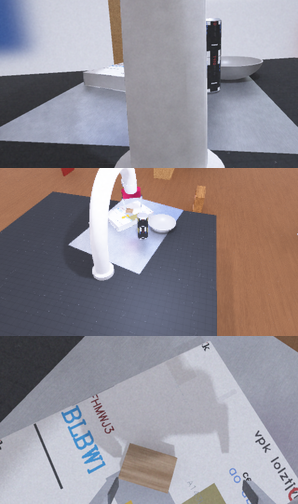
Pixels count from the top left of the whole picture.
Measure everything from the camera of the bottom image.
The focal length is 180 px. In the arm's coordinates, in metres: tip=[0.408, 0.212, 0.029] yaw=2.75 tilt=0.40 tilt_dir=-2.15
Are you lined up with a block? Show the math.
Block: at (148, 468)
Where the gripper would land: (174, 476)
Offset right in the image ≈ -0.023 m
Offset up in the image ≈ 0.008 m
Image right, in the arm's axes = (cos(yaw), sin(yaw)) = (cos(2.75), sin(2.75)) = (-0.924, 0.382)
Image up, in the arm's axes = (-sin(yaw), cos(yaw)) = (-0.382, -0.924)
Move = offset right · image right + offset up · image up = -0.023 · (-0.924, 0.382) + 0.008 · (-0.382, -0.924) = (0.018, -0.016) m
Target = tip + move = (0.408, 0.212) + (0.018, -0.016) = (0.426, 0.196) m
Distance to move = √(0.018² + (-0.016)²) = 0.024 m
Lined up (within 0.02 m)? 0.024 ≥ 0.02, so no
